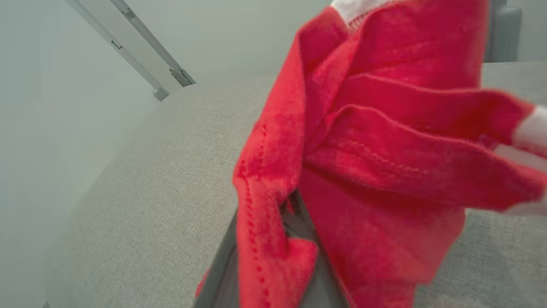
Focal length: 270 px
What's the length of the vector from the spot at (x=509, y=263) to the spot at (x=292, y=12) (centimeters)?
62.7 cm or so.
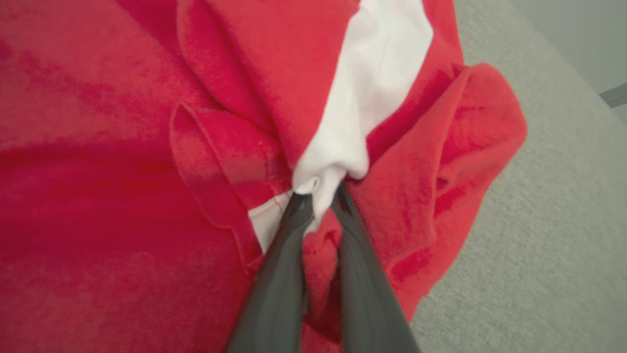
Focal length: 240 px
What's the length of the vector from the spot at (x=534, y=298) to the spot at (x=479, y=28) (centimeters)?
14.5 cm or so.
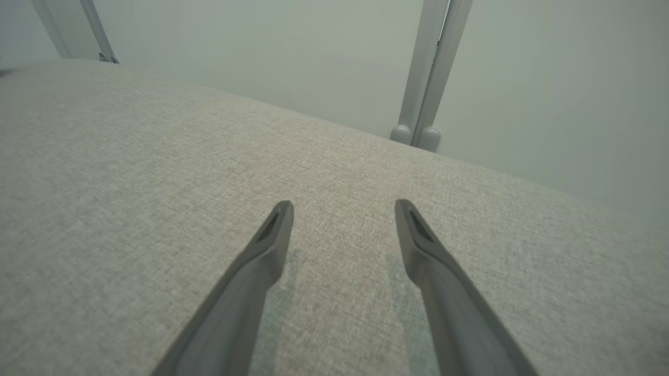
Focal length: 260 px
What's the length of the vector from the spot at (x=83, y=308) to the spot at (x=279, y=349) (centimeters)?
7.5 cm or so.
